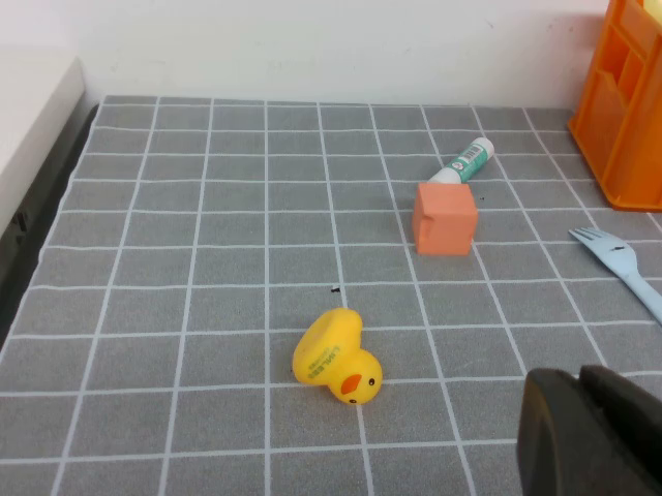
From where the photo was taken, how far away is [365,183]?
0.51 metres

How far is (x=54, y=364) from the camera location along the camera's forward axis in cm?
35.4

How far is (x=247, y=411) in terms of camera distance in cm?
33.6

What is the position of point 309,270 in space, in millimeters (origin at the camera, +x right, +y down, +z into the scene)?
(-12, 9, 423)

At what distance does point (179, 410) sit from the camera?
33.4cm

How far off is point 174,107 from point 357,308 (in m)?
0.30

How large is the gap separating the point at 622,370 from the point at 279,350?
201 millimetres

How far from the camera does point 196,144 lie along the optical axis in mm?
541

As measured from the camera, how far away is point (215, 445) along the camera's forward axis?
319 millimetres

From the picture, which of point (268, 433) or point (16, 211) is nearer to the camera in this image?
point (268, 433)

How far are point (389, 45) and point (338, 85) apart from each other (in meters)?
0.06

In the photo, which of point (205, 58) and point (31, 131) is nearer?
point (31, 131)

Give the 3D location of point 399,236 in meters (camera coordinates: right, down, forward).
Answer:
(0.053, -0.015, 0.456)

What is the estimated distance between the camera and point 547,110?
622 millimetres

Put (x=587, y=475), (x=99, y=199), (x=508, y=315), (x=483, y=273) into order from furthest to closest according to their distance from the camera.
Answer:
1. (x=99, y=199)
2. (x=483, y=273)
3. (x=508, y=315)
4. (x=587, y=475)

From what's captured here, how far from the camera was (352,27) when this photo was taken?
22.49 inches

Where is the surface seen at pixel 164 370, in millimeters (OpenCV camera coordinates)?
(-92, 64, 354)

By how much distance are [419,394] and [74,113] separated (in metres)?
0.42

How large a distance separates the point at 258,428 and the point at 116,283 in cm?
14.5

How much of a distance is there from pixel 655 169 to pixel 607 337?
0.15 metres

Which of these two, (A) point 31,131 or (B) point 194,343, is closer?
(B) point 194,343

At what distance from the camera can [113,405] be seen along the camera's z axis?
1.098 ft

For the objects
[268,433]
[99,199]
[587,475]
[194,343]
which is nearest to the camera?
[587,475]
